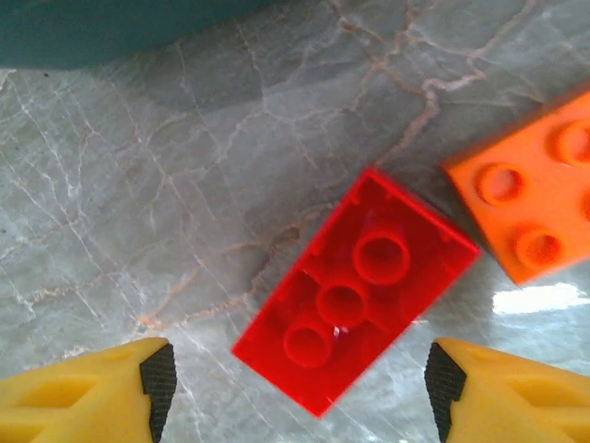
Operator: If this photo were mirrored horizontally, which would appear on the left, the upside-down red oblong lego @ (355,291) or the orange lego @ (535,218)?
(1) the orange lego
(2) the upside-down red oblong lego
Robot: 1
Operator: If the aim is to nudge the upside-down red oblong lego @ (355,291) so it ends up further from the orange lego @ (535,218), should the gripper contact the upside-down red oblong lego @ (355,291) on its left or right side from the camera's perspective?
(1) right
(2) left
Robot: 1
